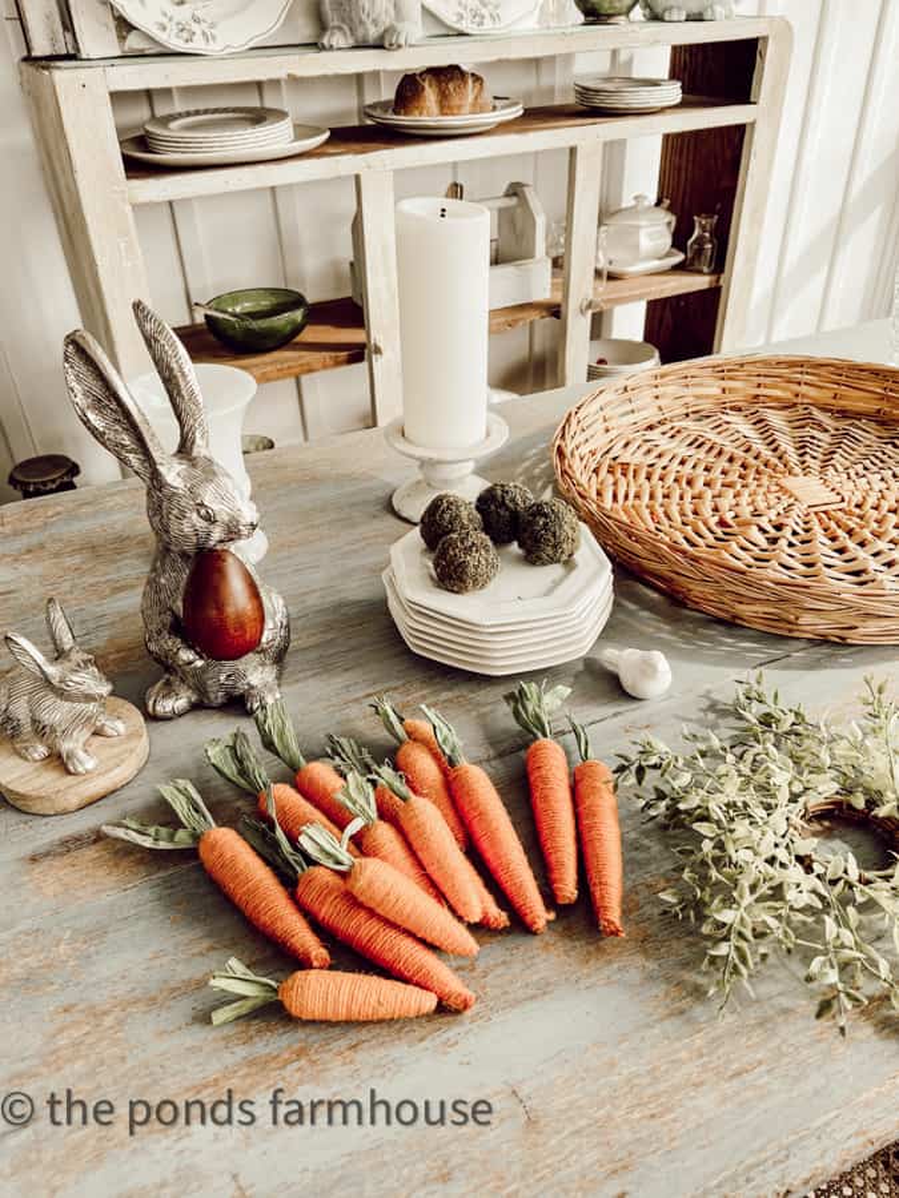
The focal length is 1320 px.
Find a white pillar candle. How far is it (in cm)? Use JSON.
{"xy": [442, 321], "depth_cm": 103.8}
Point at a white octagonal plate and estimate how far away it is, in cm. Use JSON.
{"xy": [508, 586], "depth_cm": 96.8}
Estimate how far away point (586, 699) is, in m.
0.955
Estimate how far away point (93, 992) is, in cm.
77.4
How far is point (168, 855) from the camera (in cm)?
84.9
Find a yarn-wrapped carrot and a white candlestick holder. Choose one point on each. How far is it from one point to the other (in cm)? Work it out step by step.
Yarn-wrapped carrot: at (492, 827), depth: about 82.7 cm
White candlestick holder: at (442, 467), depth: about 113.5 cm
Gap across the image: about 25.8 cm
Depth gap = 113.5 - 82.7 = 30.8 cm
Total distance = sqrt(gap across the image^2 + depth gap^2) = sqrt(25.8^2 + 30.8^2) = 40.2 cm
